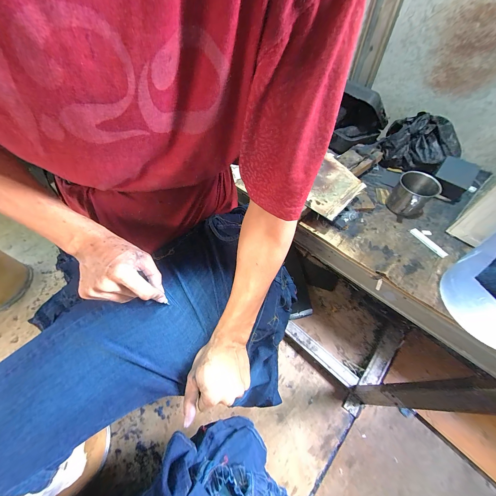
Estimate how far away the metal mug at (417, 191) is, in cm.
49.1
